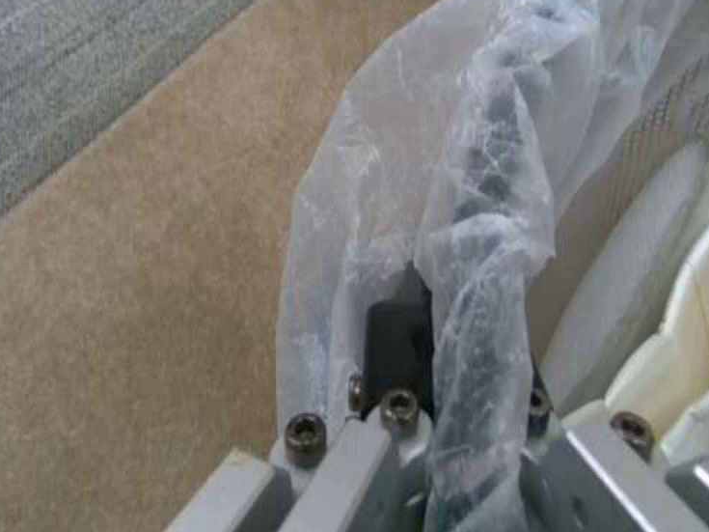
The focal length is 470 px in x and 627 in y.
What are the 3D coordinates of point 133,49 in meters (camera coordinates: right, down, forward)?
(-0.250, -0.184, 0.560)

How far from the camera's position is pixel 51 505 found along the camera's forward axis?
1.104 ft

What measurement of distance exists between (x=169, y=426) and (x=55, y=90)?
31.7cm

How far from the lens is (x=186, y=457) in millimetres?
364

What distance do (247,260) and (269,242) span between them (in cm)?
2.6

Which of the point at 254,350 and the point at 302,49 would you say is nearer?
the point at 254,350

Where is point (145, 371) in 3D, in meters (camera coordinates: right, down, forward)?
(-0.169, 0.064, 0.391)

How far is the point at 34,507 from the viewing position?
1.098ft

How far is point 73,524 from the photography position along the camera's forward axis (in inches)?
13.10

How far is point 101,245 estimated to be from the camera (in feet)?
1.44

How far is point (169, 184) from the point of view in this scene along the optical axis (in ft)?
1.57

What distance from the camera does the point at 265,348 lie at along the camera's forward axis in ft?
1.37

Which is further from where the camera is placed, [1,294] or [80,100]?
[80,100]

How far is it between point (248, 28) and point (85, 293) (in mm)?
325

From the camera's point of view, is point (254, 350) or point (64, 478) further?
point (254, 350)

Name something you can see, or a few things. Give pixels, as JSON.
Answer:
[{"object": "white slipper", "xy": [642, 246]}]

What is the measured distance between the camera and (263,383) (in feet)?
1.32

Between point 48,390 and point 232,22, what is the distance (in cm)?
39.2
